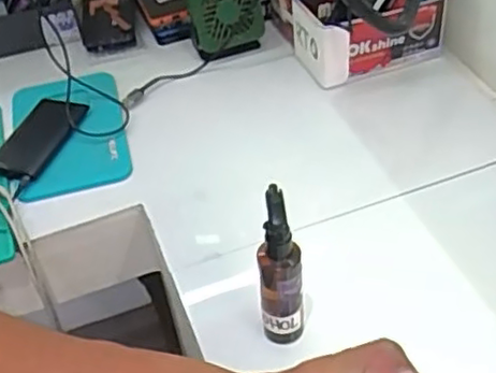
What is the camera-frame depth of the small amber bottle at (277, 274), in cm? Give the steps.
Edges: (271, 183), (285, 345)
Actual span parallel to the image plane ≈ 14.2 cm
Span in the image = √((285 - 271)² + (345 - 183)²) = 163 px
Focal length ≈ 690 px
Depth = focal length · actual span / span in the image = 690 · 14.2 / 163 = 60.1 cm
